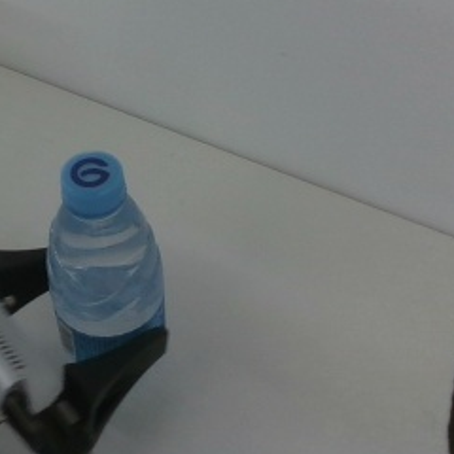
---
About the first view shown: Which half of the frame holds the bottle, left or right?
Left.
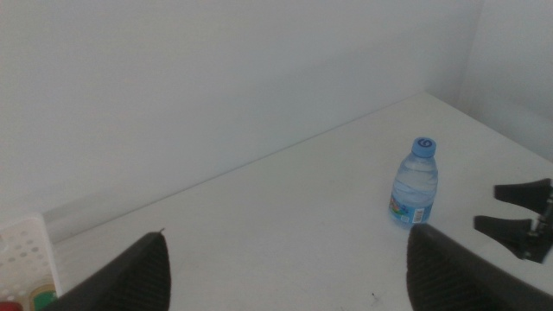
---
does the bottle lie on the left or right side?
Right.
